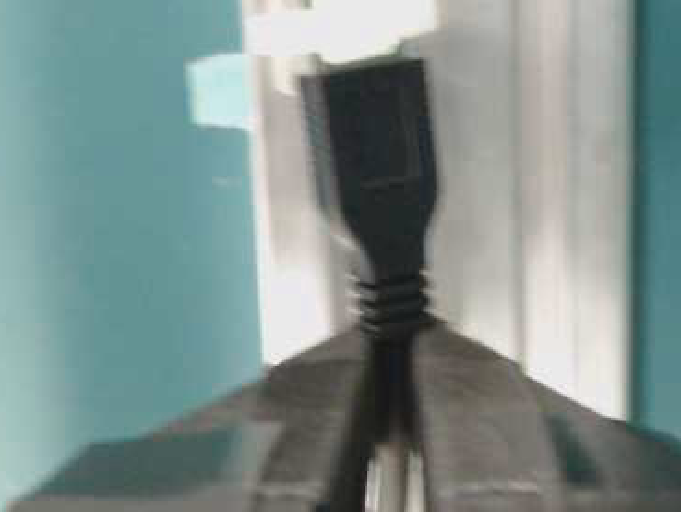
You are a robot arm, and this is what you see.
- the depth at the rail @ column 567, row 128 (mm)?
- Around 187 mm.
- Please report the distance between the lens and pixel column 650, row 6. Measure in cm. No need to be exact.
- Around 21 cm.
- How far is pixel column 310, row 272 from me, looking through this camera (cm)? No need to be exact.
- Around 19 cm.
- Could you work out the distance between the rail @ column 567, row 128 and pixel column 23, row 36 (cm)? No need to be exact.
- Around 9 cm.
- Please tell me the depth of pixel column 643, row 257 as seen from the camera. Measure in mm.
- Around 217 mm.
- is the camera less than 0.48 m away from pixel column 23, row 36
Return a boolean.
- True
